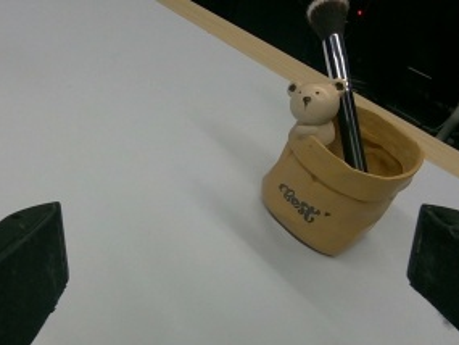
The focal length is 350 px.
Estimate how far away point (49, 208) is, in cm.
8.4
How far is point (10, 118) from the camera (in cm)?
30.2
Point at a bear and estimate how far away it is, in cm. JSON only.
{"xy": [316, 97], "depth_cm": 19.4}
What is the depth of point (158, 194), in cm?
26.2
